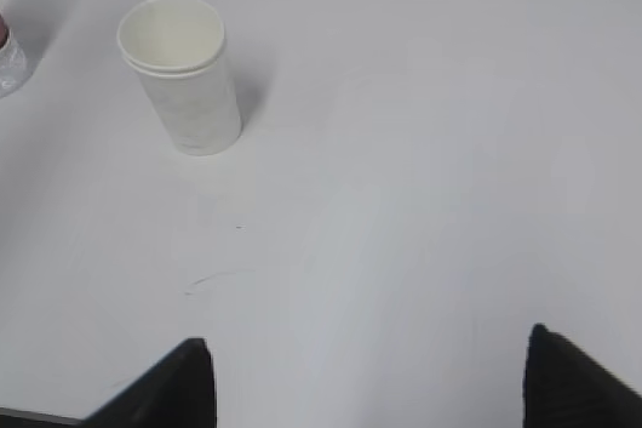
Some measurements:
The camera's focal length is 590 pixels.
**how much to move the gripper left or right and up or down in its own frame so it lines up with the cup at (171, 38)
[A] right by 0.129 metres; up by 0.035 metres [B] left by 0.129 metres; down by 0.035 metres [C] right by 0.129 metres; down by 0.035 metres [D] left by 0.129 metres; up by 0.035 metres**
D

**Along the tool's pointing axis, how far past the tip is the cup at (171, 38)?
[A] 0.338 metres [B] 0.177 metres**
A

